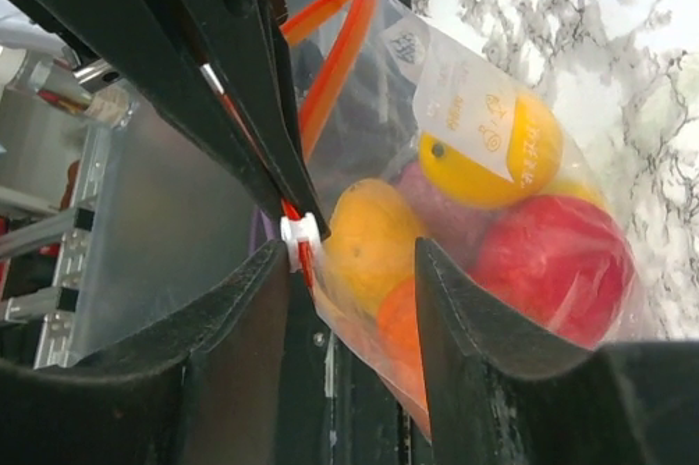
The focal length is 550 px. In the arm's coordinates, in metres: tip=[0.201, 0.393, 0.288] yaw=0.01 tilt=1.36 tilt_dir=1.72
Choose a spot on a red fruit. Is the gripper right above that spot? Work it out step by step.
Red fruit: pixel (554, 258)
Where the gripper would land: (591, 357)
Offset right in the image ≈ 0.016 m, ignoring height (the point only appears left of the landing spot because of the viewpoint)
Offset up in the image ≈ 0.033 m
Image right, in the arm's axes = (cos(yaw), sin(yaw)) = (cos(0.01), sin(0.01)) = (1.000, 0.010)
Image up, in the arm's axes = (-sin(yaw), cos(yaw)) = (-0.010, 1.000)
Move = offset right × image right + offset up × image up = 0.016 × (1.000, 0.010) + 0.033 × (-0.010, 1.000) = (0.016, 0.033) m
Goal = tip + move = (0.201, 0.393) + (0.016, 0.033) = (0.217, 0.426) m
Distance to move = √(0.016² + 0.033²) = 0.037 m
Lined up (within 0.02 m)? 0.037 ≥ 0.02, so no
